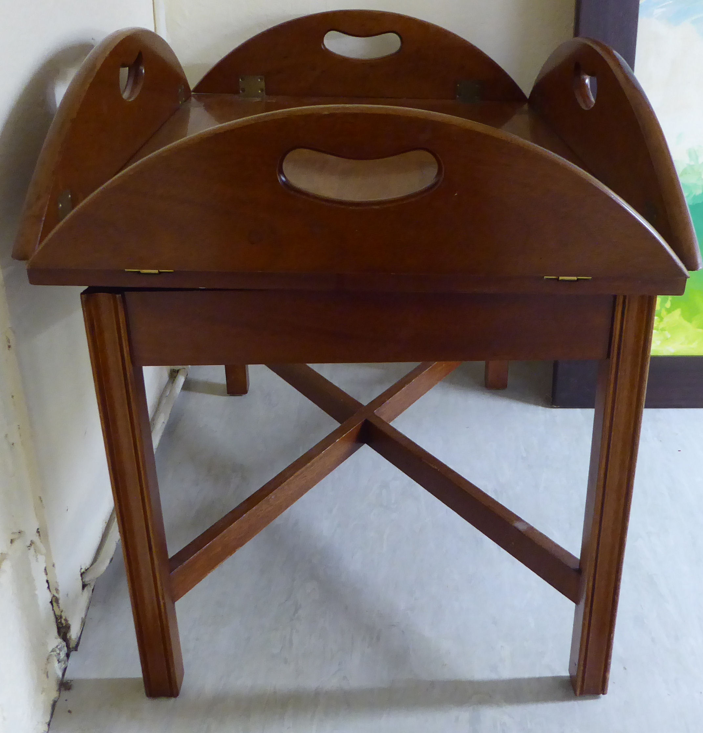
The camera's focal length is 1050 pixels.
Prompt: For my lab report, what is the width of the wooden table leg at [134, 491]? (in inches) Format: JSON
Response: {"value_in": 1.7}

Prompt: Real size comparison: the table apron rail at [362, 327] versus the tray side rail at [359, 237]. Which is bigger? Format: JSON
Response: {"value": "tray side rail"}

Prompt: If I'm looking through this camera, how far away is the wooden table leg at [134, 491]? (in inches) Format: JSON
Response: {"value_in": 39.7}

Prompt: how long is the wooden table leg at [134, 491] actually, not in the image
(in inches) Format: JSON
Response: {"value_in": 15.4}

